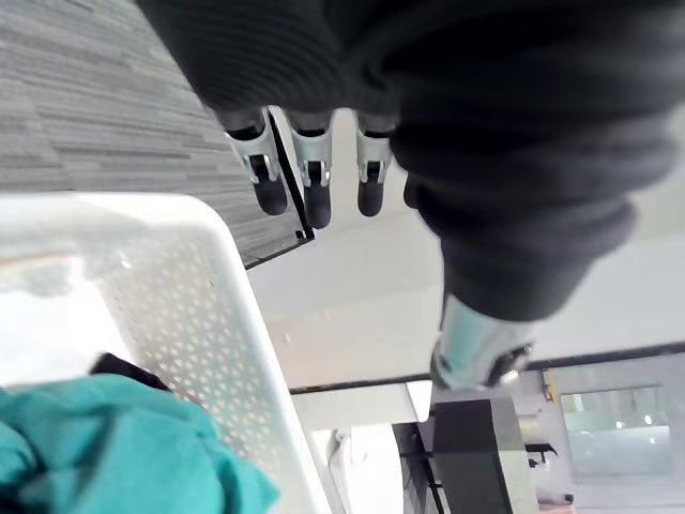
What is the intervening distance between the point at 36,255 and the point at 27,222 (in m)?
0.049

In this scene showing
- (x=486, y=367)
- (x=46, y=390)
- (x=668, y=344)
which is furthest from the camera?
(x=668, y=344)

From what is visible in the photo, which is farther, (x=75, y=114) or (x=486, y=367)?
(x=75, y=114)

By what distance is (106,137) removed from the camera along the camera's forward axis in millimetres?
768

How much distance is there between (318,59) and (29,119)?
88.5 centimetres

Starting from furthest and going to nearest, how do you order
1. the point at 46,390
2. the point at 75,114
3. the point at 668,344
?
the point at 75,114 > the point at 668,344 > the point at 46,390

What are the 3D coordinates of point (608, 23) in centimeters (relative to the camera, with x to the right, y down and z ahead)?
(4.0, -3.8, 5.1)

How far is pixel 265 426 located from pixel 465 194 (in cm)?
24.3

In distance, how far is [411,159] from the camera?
0.248ft

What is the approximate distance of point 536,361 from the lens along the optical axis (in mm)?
300

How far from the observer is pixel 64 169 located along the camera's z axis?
2.208ft

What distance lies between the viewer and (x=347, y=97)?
7.1cm

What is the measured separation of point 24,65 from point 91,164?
8.25 inches

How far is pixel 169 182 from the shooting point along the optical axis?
0.895 meters

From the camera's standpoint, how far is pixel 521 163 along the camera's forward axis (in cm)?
6.2

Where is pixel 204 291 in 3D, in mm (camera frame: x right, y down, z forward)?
(-102, 18, 226)

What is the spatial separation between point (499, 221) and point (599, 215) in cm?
2.0

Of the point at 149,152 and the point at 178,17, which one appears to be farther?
the point at 149,152

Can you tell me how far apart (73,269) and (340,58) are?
210 millimetres

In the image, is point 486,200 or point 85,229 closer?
point 486,200

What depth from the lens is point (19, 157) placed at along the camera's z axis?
23.79 inches

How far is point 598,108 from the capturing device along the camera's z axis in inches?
2.16

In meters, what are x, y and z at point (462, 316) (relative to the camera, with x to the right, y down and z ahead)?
(0.034, 0.015, 0.099)
